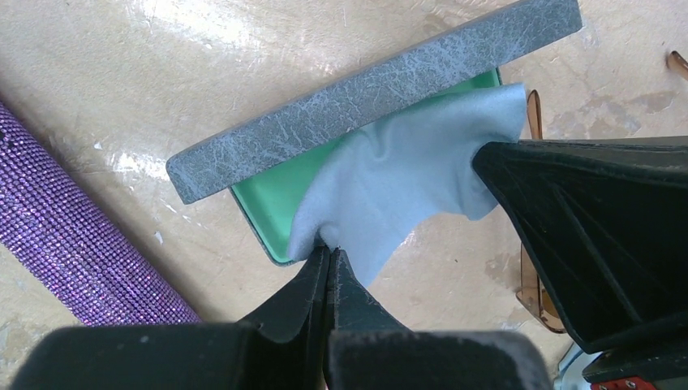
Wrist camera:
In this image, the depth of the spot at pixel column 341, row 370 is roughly 1.2 inches.
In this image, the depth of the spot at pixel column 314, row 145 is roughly 4.7 inches.
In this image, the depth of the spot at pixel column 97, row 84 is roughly 6.9 inches.
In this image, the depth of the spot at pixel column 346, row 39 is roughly 7.5 inches.
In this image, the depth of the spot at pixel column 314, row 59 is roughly 7.5 inches.
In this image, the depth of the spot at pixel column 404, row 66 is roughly 4.6 inches.
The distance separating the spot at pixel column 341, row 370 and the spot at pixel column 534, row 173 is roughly 4.6 inches.
